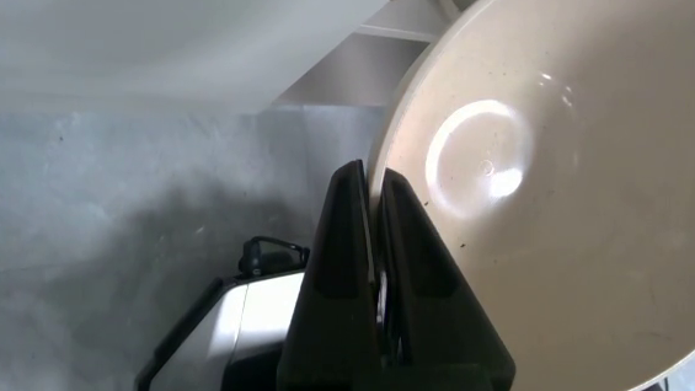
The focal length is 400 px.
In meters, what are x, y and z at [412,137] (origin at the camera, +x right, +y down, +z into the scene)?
(0.027, -0.024, 0.168)

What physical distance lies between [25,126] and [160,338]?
1.327ft

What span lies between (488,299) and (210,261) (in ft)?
2.080

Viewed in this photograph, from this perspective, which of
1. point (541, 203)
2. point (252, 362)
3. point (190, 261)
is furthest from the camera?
point (190, 261)

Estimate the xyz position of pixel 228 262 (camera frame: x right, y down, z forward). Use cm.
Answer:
(-22.4, 12.6, 74.6)

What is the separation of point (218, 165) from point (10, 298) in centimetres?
37.6

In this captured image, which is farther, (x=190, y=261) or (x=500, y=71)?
(x=190, y=261)

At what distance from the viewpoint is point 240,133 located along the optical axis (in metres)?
0.758

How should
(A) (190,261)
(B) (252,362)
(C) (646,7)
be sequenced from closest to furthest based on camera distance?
(C) (646,7) → (B) (252,362) → (A) (190,261)

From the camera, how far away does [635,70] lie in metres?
0.173

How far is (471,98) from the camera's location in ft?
0.588

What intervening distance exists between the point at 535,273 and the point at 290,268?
0.412 metres

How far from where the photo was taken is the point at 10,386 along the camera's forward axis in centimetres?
59.1

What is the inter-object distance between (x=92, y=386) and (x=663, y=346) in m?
0.774

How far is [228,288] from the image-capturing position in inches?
20.22

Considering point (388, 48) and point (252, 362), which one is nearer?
point (252, 362)

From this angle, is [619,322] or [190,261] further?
[190,261]

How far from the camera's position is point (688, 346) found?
16.0 centimetres

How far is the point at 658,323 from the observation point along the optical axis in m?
0.169

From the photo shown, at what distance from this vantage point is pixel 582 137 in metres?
0.193

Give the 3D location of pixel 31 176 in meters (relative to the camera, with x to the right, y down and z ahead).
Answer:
(-0.487, -0.029, 0.601)

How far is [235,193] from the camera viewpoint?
75.5cm

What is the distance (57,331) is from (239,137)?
0.437 m
